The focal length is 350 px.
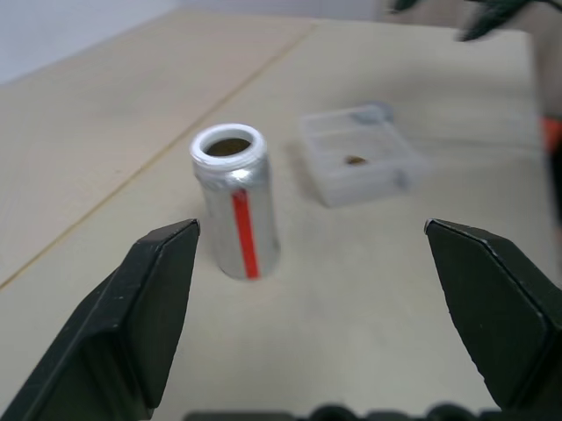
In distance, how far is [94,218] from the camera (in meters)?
0.315

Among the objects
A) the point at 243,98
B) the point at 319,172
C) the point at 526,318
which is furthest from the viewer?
the point at 243,98

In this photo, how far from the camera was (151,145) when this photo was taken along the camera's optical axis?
40.0 cm

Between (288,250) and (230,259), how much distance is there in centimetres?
5.0

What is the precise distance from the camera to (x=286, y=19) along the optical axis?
757 mm

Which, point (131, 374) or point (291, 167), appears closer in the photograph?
point (131, 374)

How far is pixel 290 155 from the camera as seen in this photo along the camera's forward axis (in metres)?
0.365

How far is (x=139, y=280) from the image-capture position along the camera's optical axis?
0.213 feet

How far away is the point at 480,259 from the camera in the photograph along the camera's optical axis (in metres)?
0.076

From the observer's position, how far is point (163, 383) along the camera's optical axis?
2.83 inches

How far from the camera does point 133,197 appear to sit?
33.3 cm

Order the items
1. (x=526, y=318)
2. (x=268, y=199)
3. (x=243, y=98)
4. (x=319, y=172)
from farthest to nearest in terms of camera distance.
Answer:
(x=243, y=98) → (x=319, y=172) → (x=268, y=199) → (x=526, y=318)

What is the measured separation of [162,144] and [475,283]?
15.03 inches

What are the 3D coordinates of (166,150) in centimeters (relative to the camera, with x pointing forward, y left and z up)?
(38.9, 13.0, 7.0)

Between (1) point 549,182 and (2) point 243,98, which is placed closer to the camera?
(1) point 549,182

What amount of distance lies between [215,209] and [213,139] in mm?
44

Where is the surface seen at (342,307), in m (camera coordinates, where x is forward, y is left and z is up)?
(0.236, -0.041, -0.065)

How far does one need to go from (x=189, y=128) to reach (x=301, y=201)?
0.191m

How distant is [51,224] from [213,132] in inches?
7.85

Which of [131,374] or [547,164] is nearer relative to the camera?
[131,374]

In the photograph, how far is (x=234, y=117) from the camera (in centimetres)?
43.4

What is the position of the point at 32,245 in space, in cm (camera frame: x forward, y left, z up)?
(29.4, 21.4, -2.8)
